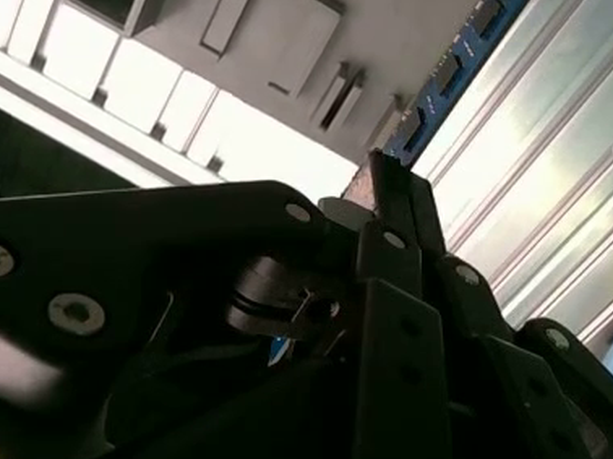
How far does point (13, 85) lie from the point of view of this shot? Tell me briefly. Its depth is about 0.404 metres.
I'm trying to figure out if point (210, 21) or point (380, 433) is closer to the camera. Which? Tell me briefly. I'd say point (380, 433).
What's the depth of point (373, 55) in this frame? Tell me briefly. 0.359 metres.
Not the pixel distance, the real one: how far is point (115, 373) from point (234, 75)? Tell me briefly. Around 0.320 metres, point to point.
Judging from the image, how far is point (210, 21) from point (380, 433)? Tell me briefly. Just about 0.317 metres.
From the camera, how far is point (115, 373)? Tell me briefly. Around 0.073 metres.
